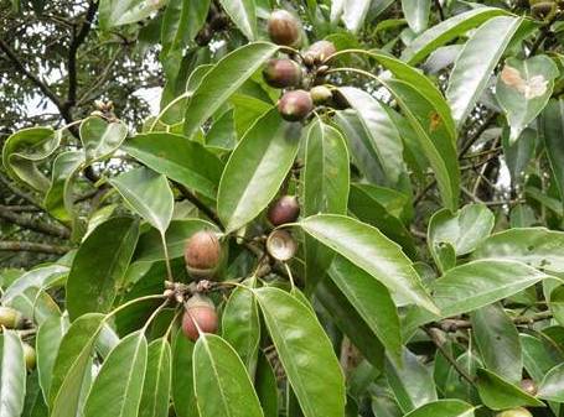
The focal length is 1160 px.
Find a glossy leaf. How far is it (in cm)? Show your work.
Position in the image: (324, 189)
Edges: (312, 287), (329, 126)
Span in pixels = √((329 - 312)² + (287 - 126)²) = 162 px
Real span ≈ 7.6 cm
Distance from the camera = focal length · real span / span in pixels = 1160 · 7.6 / 162 = 54.4 cm
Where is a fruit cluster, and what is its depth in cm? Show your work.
Position in the image: (298, 68)
Edges: (284, 10), (308, 114)
Span in pixels = √((308 - 284)² + (114 - 10)²) = 107 px
Real span ≈ 5.2 cm
Distance from the camera = focal length · real span / span in pixels = 1160 · 5.2 / 107 = 56.4 cm
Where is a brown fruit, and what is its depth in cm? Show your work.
Position in the image: (202, 254)
Edges: (200, 276), (206, 230)
Span in pixels = √((206 - 200)² + (276 - 230)²) = 46 px
Real span ≈ 2.1 cm
Distance from the camera = focal length · real span / span in pixels = 1160 · 2.1 / 46 = 53.0 cm
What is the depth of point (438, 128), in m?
0.568
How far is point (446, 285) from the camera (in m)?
0.573
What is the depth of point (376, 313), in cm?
54.9
